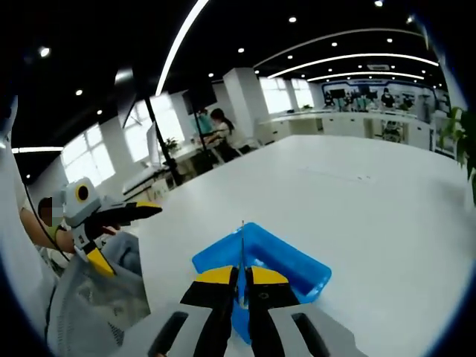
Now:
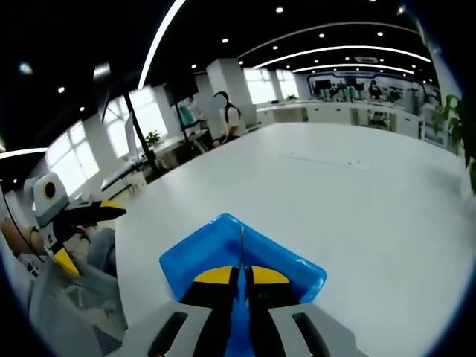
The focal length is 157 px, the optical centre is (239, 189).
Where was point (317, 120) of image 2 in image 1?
[331, 131]
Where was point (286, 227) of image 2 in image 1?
[301, 235]
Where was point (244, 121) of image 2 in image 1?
[260, 131]
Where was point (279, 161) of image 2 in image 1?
[295, 175]
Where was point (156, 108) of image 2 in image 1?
[174, 115]
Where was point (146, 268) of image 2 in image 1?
[173, 267]
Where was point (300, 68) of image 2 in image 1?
[314, 76]
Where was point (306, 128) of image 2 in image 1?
[321, 142]
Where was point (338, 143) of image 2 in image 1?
[350, 158]
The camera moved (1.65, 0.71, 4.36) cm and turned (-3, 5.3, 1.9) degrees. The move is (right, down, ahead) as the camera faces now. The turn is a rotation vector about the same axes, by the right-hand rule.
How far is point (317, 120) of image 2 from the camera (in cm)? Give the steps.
Same point in image 1: (331, 131)
Lens distortion: too large to triangulate
Depth ≈ 219.4 cm
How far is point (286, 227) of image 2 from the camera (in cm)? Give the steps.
Same point in image 1: (301, 235)
Lens distortion: small
With the camera's turn undone = (301, 235) rotated by (3, -5.3, -1.9) degrees = (285, 223)
Parallax in y = 223 - 227 = -4 px, too small to triangulate
Depth ≈ 24.5 cm
